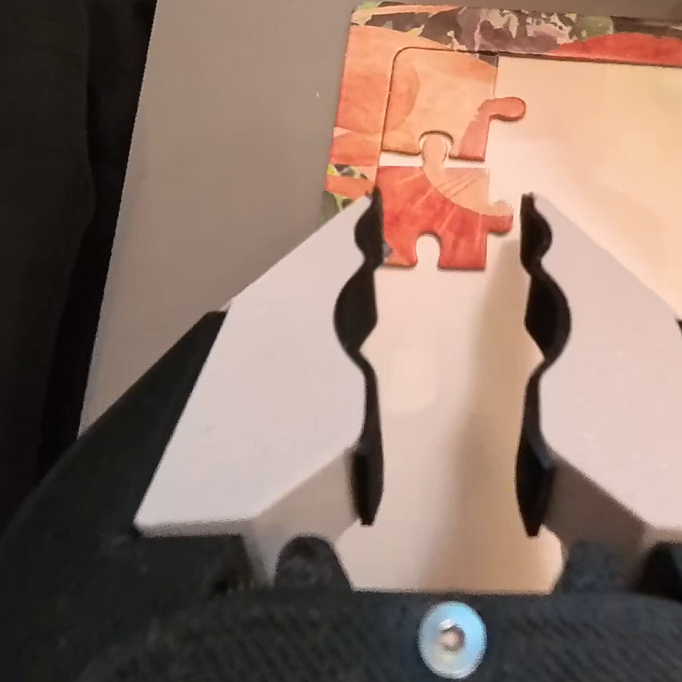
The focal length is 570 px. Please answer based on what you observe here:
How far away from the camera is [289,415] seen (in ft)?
0.26

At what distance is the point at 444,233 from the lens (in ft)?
0.53

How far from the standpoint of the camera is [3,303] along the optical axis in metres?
0.17

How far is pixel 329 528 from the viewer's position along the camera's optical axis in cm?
7.8

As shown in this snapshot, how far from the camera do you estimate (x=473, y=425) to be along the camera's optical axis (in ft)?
0.52

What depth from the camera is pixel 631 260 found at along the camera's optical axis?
5.71 inches

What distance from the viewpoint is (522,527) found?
6.06 inches

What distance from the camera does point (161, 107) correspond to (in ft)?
0.63

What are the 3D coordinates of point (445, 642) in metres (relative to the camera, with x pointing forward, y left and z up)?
(0.057, -0.011, -0.027)

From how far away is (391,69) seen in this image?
0.550 ft

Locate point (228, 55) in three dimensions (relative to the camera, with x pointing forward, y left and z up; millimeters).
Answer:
(185, 35, 96)
